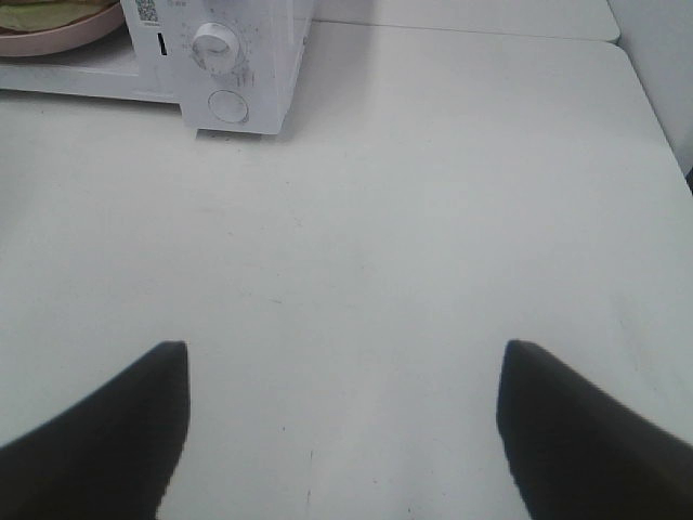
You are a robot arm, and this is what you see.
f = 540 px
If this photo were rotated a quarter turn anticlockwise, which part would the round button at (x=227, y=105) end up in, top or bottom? bottom
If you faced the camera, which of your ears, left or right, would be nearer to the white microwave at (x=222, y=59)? right
